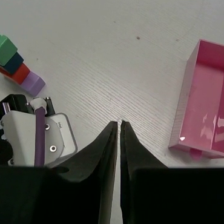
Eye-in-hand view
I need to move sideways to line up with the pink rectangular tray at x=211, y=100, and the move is 14.8 centimetres to the right.
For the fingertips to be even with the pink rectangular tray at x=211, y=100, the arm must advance 18.1 centimetres.
